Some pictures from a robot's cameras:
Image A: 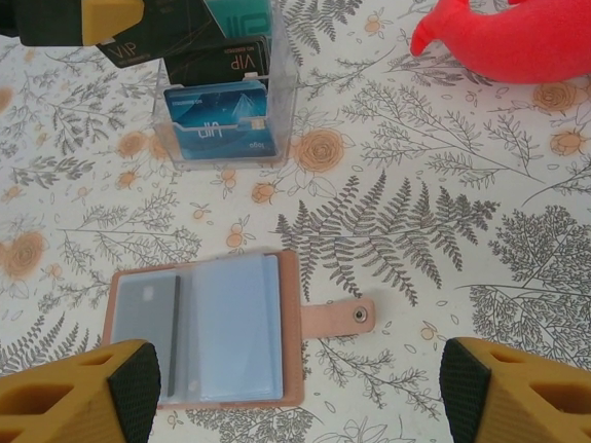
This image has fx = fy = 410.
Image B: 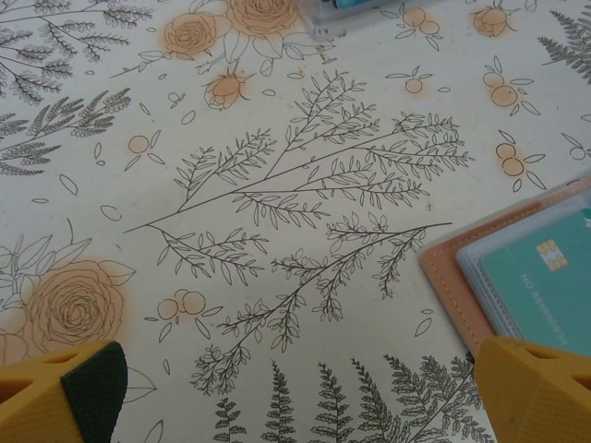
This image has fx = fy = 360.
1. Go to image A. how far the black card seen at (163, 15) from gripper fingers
0.236m.
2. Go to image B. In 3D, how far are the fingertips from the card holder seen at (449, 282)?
0.082m.
